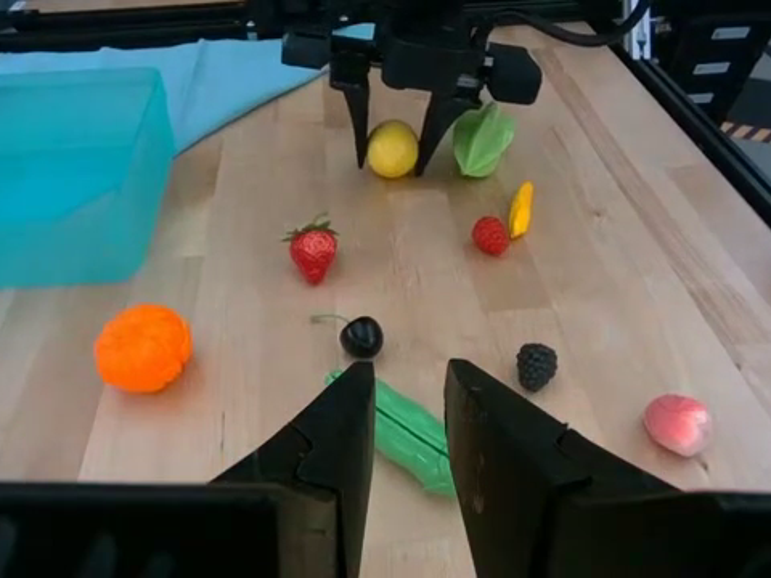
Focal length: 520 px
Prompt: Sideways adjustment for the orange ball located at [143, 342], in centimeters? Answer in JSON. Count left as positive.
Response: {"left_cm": 12.9}

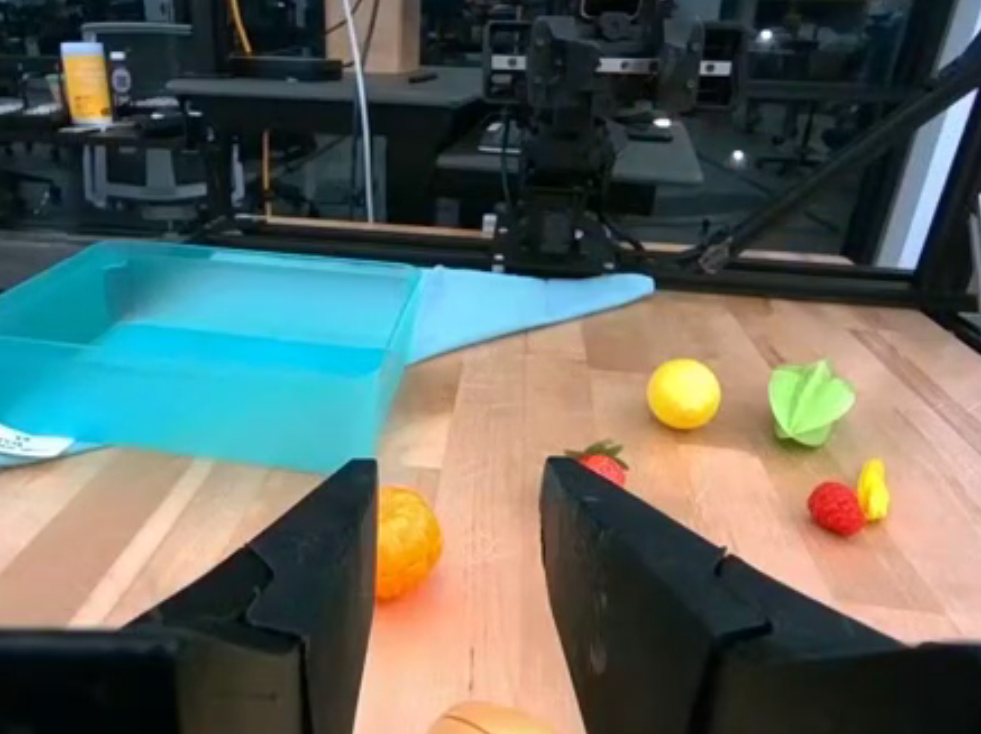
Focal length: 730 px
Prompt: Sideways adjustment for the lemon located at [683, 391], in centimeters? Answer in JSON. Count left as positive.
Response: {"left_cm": -16.4}

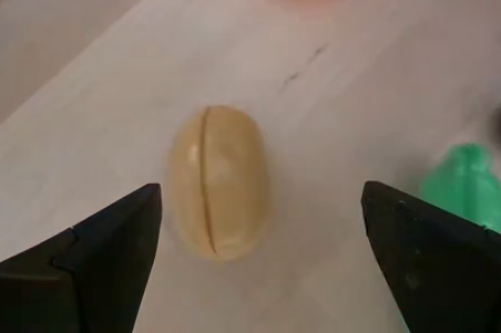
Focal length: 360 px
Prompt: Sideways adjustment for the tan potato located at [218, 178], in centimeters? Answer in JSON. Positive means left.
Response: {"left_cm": 1.1}

